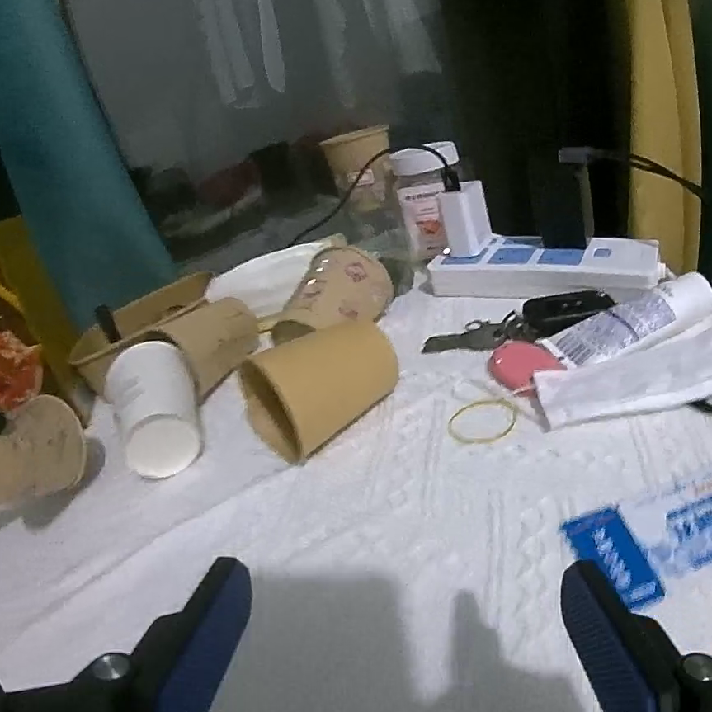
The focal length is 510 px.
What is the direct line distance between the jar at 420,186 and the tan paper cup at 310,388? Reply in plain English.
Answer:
Straight-line distance, the jar at 420,186 to the tan paper cup at 310,388: 27.9 cm.
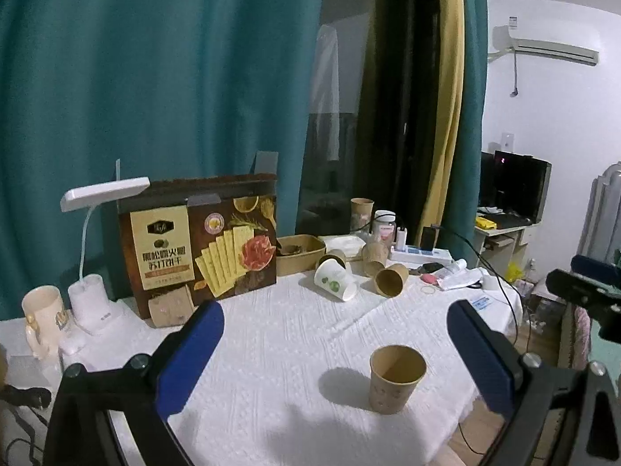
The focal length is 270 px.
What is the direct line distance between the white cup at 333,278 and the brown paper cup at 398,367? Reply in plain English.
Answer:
Straight-line distance, the white cup at 333,278 to the brown paper cup at 398,367: 27.6 cm.
